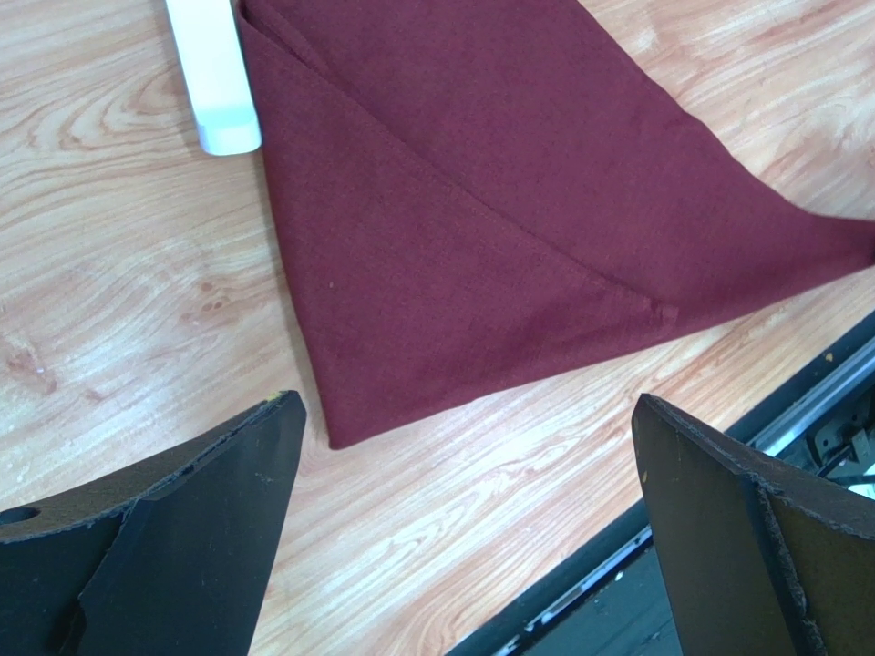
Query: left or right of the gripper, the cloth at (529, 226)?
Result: Right.
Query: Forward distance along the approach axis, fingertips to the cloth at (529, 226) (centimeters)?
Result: 22 cm.
